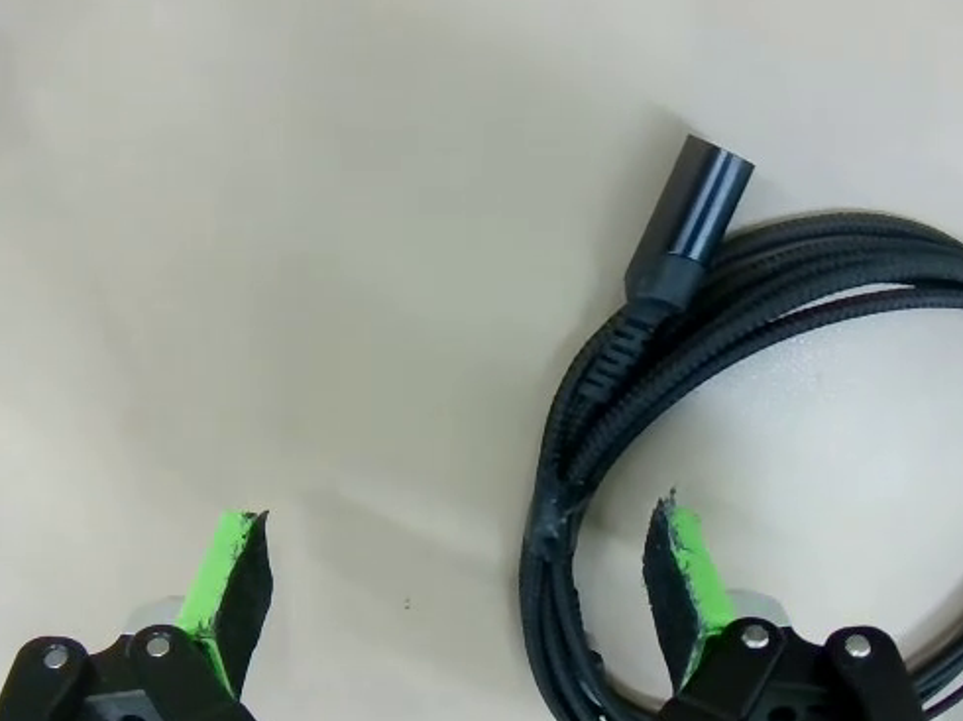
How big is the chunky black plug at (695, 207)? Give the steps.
Physical size ≈ 3.0 cm
Edge pixels: (652, 301), (722, 149)
Apparent size = √((722 − 652)² + (301 − 149)²) = 167 px
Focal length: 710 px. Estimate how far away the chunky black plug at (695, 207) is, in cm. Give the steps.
Distance = focal length × physical size / apparent size = 710 × 3.0 / 167 = 12.8 cm
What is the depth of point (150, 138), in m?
0.14
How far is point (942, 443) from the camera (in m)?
0.15
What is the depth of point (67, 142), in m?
0.14
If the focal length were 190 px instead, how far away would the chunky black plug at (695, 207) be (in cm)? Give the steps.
Distance = focal length × physical size / apparent size = 190 × 3.0 / 167 = 3.4 cm
